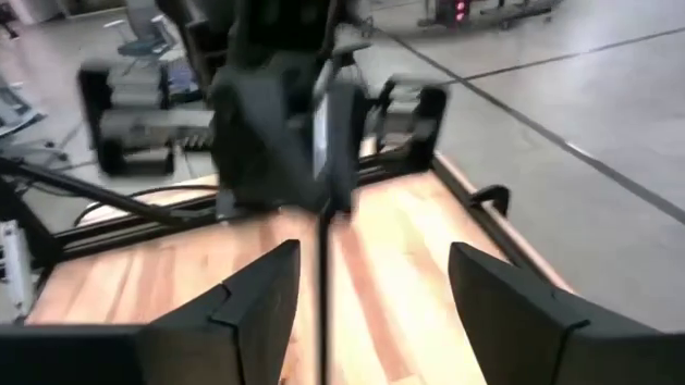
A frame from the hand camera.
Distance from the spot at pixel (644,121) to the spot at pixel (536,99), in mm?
693mm.
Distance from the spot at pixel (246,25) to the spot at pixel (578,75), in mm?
3606mm.
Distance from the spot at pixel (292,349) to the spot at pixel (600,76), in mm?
3516mm.
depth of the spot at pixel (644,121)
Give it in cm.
235.7cm.
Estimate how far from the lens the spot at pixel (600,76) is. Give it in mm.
2923mm.
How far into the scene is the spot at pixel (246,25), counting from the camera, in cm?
17.5cm.
